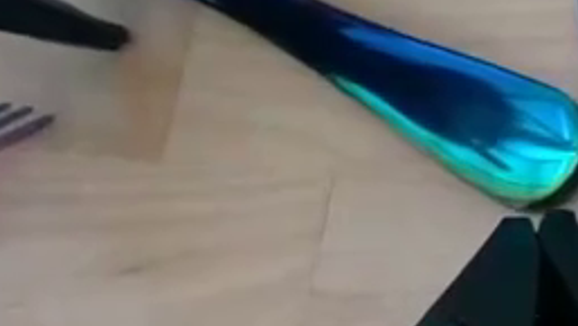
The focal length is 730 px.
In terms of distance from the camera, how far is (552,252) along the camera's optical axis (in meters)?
0.09

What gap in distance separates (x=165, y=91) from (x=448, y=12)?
71mm

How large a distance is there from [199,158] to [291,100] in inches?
0.99

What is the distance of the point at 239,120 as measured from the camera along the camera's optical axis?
15.6 cm

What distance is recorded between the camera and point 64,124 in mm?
193

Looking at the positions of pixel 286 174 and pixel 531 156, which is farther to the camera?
pixel 286 174

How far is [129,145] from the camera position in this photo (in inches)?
6.92

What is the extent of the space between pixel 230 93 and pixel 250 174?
0.065 feet

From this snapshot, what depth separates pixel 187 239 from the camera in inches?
6.19

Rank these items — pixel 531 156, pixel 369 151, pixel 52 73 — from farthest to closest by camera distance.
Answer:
1. pixel 52 73
2. pixel 369 151
3. pixel 531 156

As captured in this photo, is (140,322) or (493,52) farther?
(140,322)

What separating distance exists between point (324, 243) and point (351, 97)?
1.08 inches

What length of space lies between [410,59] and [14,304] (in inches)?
4.48

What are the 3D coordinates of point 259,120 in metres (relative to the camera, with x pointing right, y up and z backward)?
(-0.005, 0.009, -0.152)

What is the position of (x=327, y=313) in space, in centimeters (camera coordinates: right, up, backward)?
(0.7, -2.6, -13.1)

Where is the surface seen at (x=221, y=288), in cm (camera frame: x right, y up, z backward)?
(-1.2, -2.4, -14.8)

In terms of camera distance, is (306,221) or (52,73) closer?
(306,221)

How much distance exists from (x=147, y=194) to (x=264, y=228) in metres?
0.04

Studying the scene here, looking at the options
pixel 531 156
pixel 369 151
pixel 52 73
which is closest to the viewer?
pixel 531 156

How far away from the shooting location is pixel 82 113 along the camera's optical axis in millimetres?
189

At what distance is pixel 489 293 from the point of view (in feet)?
0.25

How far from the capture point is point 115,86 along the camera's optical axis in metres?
0.18

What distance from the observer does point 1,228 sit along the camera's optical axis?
19.8 centimetres
